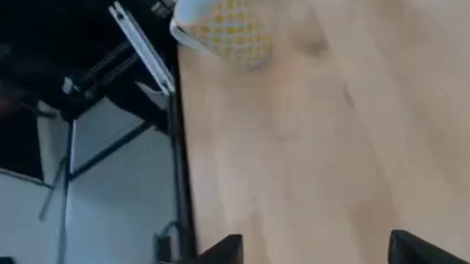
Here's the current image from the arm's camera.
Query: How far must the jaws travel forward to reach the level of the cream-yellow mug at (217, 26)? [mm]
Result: Around 362 millimeters.
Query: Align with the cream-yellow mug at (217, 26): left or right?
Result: Left.
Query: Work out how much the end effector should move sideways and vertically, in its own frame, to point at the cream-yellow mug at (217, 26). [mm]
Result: Left 89 millimeters / up 83 millimeters.
